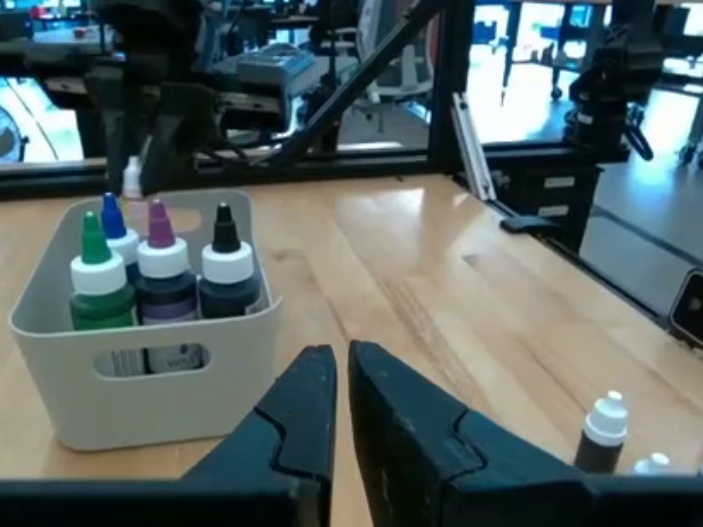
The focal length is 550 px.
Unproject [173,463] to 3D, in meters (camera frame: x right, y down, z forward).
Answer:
(-0.094, 0.106, 0.283)

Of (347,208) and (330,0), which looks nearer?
(347,208)

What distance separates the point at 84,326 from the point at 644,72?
77.2cm

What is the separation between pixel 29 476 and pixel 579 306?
1.301ft

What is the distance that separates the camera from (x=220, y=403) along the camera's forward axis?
0.287m

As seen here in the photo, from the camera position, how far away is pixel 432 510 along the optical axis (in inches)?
2.59

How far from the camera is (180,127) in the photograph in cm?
35.8

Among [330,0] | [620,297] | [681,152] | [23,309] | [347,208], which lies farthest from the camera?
[681,152]

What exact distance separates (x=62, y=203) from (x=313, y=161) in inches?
12.61

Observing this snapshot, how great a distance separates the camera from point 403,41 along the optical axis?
68.5 cm

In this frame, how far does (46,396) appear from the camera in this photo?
25.8cm

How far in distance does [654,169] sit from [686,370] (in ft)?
12.340

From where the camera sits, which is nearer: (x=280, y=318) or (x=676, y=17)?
(x=280, y=318)

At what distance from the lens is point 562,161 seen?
797mm

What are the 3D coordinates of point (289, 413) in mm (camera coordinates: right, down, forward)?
(-9, 20, 74)

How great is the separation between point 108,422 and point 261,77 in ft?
0.756

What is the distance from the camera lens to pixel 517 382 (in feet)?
1.186

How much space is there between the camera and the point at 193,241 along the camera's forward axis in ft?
1.413

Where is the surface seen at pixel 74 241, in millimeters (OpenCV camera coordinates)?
(-192, -15, 362)

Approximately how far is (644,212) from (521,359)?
298.9cm

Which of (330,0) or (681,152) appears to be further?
(681,152)

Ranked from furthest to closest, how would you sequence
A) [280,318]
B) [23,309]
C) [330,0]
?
[330,0], [280,318], [23,309]

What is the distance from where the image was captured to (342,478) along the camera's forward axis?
28.2 centimetres
